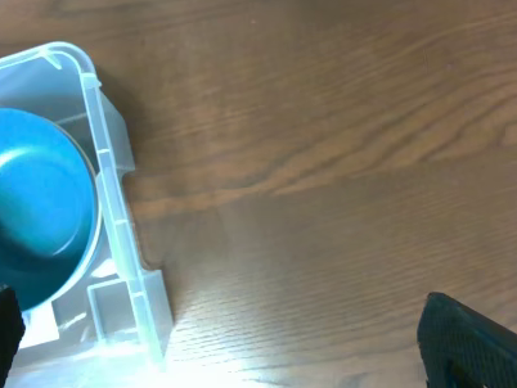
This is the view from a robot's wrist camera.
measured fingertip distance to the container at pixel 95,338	36.4 centimetres
